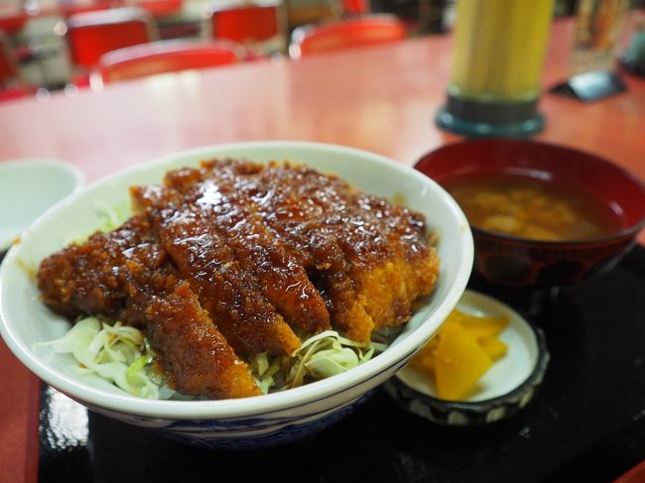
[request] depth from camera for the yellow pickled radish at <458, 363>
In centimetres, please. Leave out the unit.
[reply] 29.1
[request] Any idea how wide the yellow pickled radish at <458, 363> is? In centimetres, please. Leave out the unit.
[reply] 2.9
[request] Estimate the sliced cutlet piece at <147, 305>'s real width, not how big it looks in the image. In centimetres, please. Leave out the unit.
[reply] 2.4
